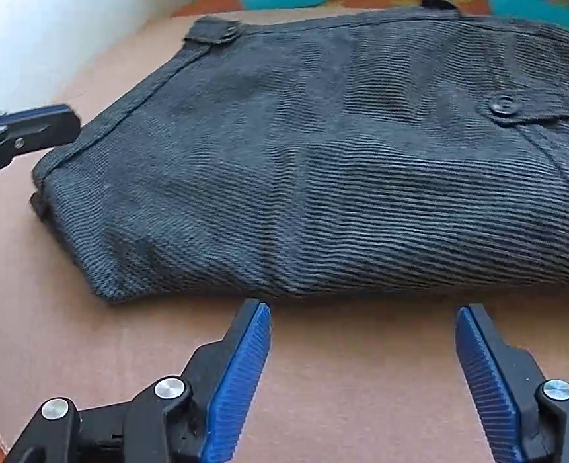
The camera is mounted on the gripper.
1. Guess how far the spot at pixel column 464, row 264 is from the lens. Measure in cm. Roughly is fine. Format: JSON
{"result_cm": 15}
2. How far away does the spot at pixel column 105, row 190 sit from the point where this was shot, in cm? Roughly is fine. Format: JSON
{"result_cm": 25}
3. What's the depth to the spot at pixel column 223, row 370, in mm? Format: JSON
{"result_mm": 87}
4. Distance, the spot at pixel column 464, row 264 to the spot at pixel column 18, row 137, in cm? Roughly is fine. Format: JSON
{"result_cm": 21}
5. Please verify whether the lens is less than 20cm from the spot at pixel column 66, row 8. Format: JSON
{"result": false}
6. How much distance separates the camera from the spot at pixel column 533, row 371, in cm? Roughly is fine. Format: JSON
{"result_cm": 7}
